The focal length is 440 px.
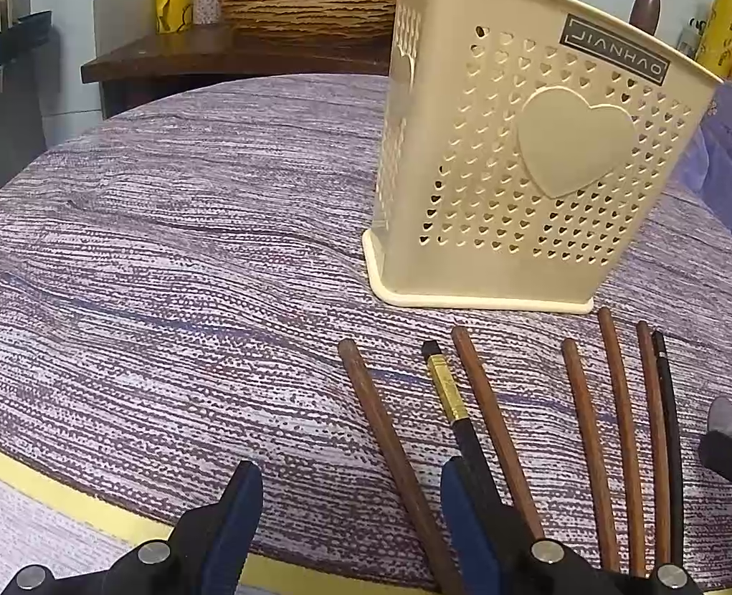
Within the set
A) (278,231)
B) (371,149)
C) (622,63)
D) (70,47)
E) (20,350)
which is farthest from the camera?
(70,47)

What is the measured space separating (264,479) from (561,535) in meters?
0.11

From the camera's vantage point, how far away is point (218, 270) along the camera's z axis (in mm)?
203

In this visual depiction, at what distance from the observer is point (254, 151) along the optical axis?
0.31 meters

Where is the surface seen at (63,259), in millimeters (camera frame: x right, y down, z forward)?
(-167, -27, 203)

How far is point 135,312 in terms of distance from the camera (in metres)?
0.18

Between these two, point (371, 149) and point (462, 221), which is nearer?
point (462, 221)

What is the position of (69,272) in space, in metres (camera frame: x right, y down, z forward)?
(-0.157, -0.018, 0.197)

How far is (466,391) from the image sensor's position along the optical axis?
180 millimetres

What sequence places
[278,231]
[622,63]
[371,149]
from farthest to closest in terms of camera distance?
[371,149] > [278,231] > [622,63]

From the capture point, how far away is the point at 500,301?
0.718 ft

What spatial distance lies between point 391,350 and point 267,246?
0.294 ft

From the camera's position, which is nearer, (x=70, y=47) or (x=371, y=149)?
(x=371, y=149)

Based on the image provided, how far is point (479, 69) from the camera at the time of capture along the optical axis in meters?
0.13

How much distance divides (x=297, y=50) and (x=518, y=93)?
2.016 ft

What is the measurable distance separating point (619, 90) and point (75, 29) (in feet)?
2.93

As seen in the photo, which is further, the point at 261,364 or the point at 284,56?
the point at 284,56

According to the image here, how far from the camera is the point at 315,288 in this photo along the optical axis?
21.3 centimetres

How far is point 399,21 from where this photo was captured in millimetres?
158

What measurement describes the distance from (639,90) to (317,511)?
0.20 metres

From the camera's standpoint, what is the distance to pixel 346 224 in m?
0.26

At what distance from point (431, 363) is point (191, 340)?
10.3 cm

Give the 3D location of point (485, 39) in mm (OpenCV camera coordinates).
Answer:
(40, -88, 126)
